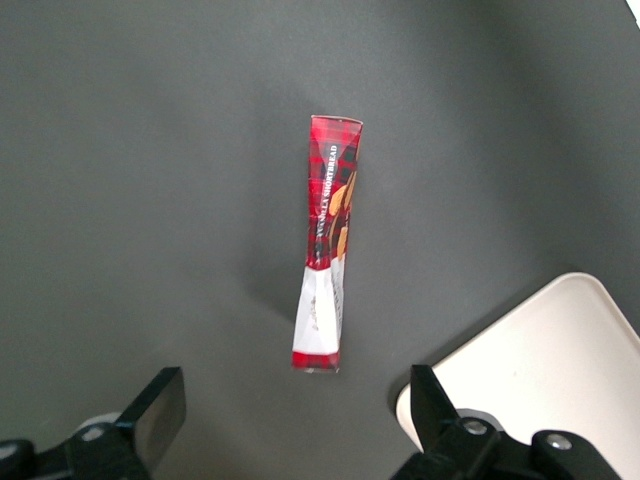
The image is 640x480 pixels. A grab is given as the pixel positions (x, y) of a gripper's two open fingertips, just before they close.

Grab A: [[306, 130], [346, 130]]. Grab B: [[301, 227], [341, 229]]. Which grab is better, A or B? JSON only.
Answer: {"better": "B", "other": "finger_hits_object"}

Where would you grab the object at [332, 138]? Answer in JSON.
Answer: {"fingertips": [[295, 244], [344, 248]]}

